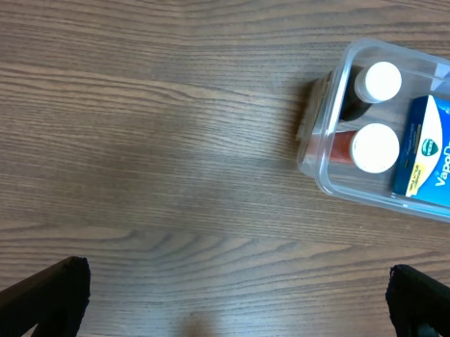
Up or down, going by the wrist camera, to point the end effector at the white ribbed cap near (378, 78)? Seen from the hand camera, aiming at the white ribbed cap near (378, 78) calls for a shift up.
am i left of the white ribbed cap near (378, 78) Yes.
find the forward offset of the white ribbed cap near (378, 78) from the fingertips along the approach axis Only counting the approach direction, the white ribbed cap near (378, 78) is forward of the fingertip plane by 0.170 metres.
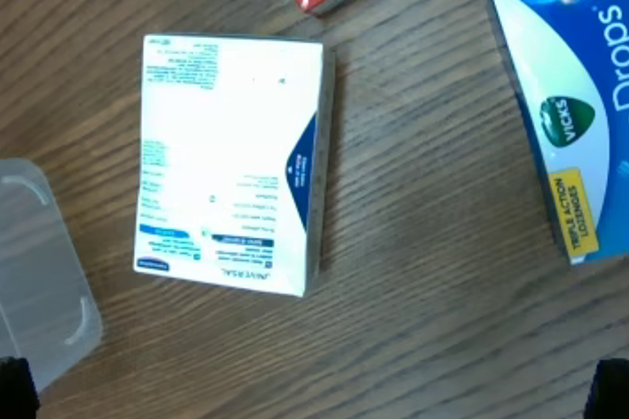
Up or down, going by the wrist camera, to point the end effector at the box near (624, 29)? Seen from the hand camera, aiming at the box near (624, 29) calls for a shift up.
am i left of the box near (624, 29) Yes.
find the forward offset of the box near (624, 29) from the fingertips along the approach axis Only counting the approach direction, the box near (624, 29) is forward of the fingertip plane by 0.148 metres.
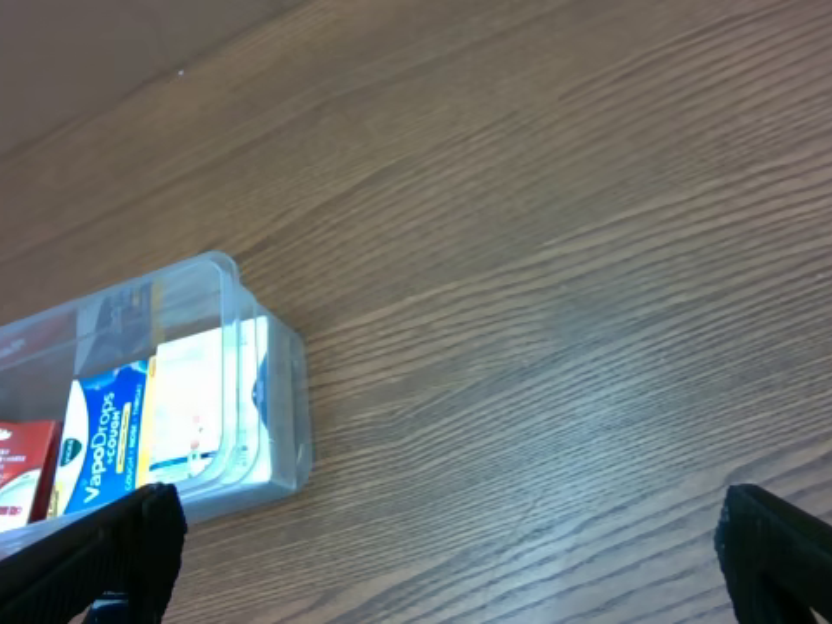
am i left of the red packet No.
find the forward offset of the red packet from the fingertips along the approach axis Only counting the approach direction, the red packet is forward of the fingertip plane by 0.212 metres.
